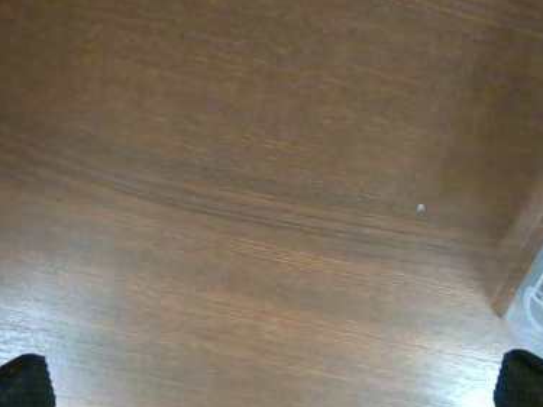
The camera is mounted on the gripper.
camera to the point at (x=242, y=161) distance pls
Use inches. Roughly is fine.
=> about 13 in
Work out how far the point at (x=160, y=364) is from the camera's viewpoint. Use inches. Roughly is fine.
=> about 14 in
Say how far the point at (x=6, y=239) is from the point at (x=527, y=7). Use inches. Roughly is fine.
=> about 15 in
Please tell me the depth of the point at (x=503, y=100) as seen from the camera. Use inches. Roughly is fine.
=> about 12 in
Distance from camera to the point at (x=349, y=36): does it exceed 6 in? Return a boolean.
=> true
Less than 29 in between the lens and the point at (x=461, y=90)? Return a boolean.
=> true
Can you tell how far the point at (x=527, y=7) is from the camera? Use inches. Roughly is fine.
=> about 12 in
